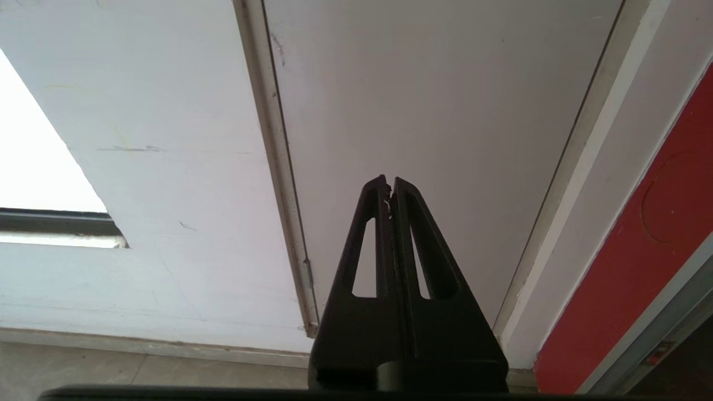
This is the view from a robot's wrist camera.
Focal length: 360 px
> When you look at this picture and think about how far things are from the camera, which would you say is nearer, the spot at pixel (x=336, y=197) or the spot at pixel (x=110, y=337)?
the spot at pixel (x=336, y=197)
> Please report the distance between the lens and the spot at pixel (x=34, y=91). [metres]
roughly 0.664 m
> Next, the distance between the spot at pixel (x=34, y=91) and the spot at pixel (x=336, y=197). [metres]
roughly 0.597 m
